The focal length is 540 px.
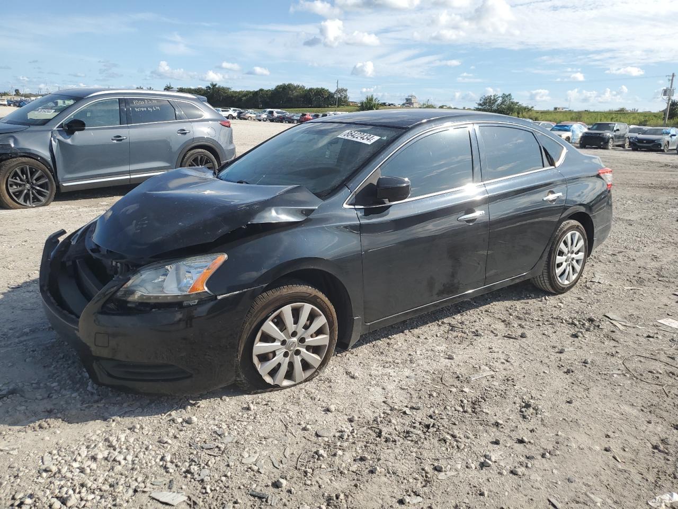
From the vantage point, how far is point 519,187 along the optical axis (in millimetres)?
4379

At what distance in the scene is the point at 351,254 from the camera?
3.41 metres

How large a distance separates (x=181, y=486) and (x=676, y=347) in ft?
12.1

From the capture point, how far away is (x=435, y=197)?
386cm

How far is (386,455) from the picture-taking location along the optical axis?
2771mm

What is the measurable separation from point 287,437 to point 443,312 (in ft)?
7.28

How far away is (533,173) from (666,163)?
20.7 m

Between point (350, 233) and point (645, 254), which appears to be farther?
point (645, 254)

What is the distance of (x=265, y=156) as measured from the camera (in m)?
4.37

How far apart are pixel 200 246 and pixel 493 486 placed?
6.40 ft

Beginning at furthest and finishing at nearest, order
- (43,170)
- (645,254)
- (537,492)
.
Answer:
(43,170)
(645,254)
(537,492)

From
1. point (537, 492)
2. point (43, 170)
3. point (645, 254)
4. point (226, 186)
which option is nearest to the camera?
point (537, 492)

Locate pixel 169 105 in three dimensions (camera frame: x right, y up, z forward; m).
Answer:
(-2.88, 2.53, 9.15)

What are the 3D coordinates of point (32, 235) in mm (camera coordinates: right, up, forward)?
(-3733, 235, 6547)

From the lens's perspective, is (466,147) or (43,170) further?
(43,170)

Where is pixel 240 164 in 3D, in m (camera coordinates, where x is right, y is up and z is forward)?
(-0.81, 0.74, 4.43)

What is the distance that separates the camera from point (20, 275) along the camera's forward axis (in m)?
5.12

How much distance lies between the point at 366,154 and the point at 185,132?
6.22 meters

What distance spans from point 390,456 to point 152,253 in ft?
5.54

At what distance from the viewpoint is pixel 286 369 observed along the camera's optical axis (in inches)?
129

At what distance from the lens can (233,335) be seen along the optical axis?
3.01 m

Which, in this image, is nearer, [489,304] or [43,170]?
[489,304]

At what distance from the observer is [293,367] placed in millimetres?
3314
